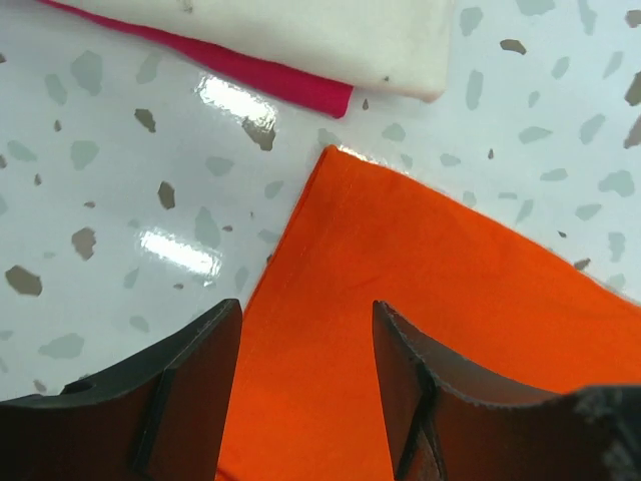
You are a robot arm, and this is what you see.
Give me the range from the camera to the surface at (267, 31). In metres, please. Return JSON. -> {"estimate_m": 0.139}
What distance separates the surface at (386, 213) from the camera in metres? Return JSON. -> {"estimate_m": 0.209}
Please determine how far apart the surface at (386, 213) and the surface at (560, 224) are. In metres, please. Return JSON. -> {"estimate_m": 0.101}
